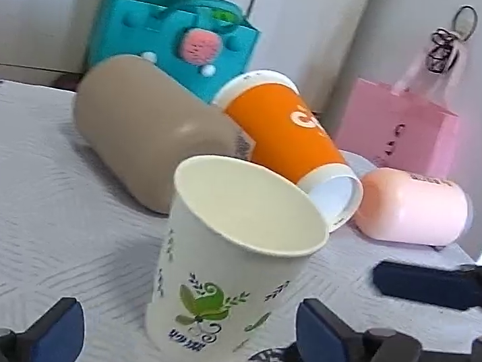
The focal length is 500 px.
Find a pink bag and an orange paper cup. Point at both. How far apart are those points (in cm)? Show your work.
Pink bag: at (395, 125), depth ≈ 104.2 cm
Orange paper cup: at (287, 138), depth ≈ 36.2 cm
Difference across the image ≈ 40.7 cm
Depth difference = 104.2 - 36.2 = 68.0 cm
Straight-line distance = sqrt(difference across the image^2 + depth difference^2) = sqrt(40.7^2 + 68.0^2) = 79.2 cm
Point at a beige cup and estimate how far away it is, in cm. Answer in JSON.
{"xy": [152, 132], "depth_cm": 29.2}
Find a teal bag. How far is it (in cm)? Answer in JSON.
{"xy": [172, 37], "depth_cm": 86.1}
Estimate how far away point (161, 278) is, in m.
0.210
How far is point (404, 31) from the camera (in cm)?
112.8
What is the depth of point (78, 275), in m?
0.244
